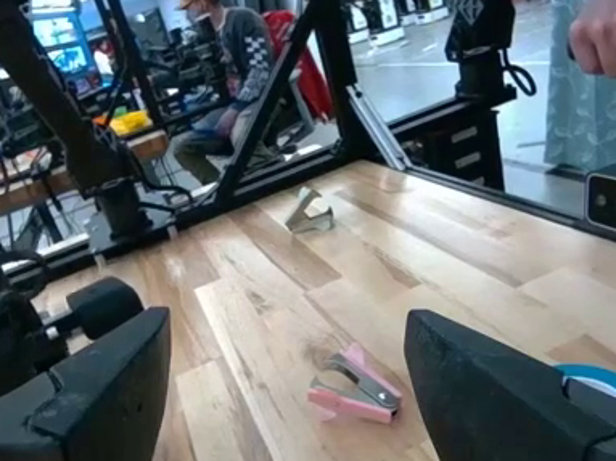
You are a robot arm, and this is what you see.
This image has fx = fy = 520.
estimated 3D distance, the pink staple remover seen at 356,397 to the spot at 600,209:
27 cm.
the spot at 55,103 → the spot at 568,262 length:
54 cm.
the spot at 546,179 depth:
224 cm.
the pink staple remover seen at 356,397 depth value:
33 cm.
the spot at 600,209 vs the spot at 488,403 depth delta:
37 cm.
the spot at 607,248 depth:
44 cm.
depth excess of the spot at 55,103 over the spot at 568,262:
13 cm.
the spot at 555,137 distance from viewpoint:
225 cm.
